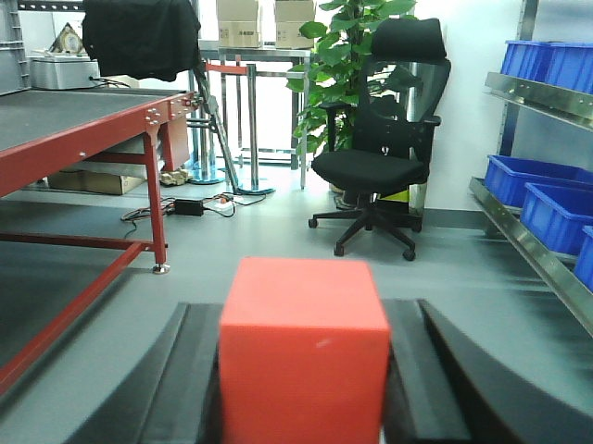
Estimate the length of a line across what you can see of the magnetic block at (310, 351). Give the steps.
True size ≈ 3.1 cm
Endpoints: (220, 351), (388, 351)
Apparent size = 388 - 220 = 168 px
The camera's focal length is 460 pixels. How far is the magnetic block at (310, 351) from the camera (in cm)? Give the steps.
Distance from the camera = focal length × true size / apparent size = 460 × 3.1 / 168 = 8.5 cm
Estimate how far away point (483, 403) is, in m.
0.069
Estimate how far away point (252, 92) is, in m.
2.899
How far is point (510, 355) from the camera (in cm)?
162.2
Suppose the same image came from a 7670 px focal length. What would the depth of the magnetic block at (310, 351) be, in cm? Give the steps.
Distance from the camera = focal length × true size / apparent size = 7670 × 3.1 / 168 = 141.5 cm
